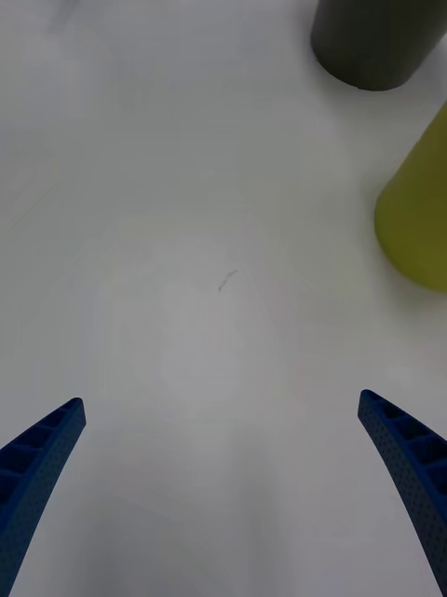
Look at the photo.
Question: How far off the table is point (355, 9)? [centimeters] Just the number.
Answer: 8.5

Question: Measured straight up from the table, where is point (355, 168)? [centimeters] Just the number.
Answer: 0.0

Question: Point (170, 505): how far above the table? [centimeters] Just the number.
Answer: 0.0

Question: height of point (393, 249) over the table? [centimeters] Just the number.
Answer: 1.9

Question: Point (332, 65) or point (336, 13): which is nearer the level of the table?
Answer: point (332, 65)

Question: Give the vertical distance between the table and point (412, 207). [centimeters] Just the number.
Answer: 7.5

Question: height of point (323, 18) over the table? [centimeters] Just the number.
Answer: 4.8

